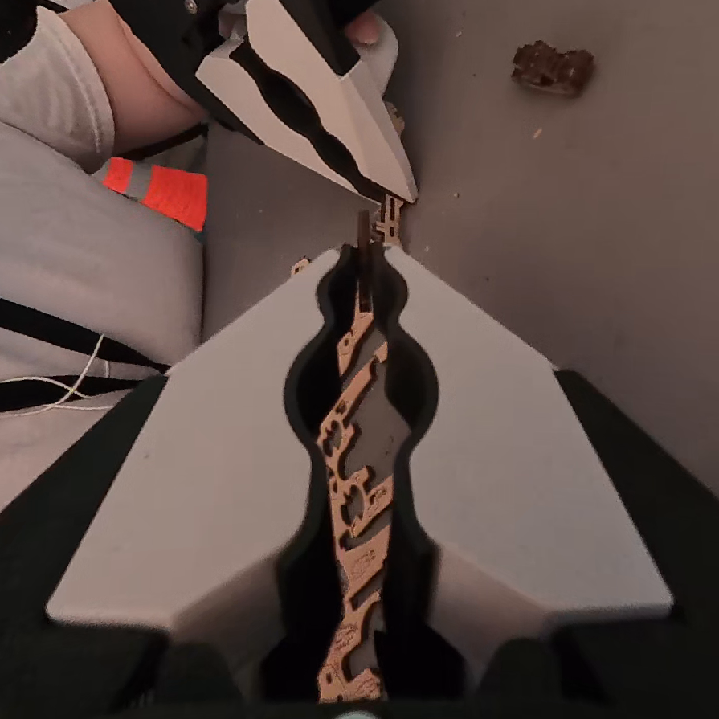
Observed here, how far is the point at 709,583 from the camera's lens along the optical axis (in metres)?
0.069

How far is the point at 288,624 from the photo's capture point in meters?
0.078

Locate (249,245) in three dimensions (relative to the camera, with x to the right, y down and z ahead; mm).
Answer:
(-72, -78, 422)

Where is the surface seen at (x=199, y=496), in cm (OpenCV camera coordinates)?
(-1.9, 1.6, 7.8)

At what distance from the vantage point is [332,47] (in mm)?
219

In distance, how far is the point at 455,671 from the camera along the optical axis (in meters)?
0.208

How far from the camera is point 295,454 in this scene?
3.28 inches

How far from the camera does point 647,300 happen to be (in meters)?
0.178

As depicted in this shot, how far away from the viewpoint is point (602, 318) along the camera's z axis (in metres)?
0.189

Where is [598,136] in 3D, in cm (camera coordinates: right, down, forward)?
(7.6, -7.2, 19.9)

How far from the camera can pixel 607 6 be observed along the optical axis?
0.203m

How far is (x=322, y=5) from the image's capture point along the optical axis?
0.212 metres
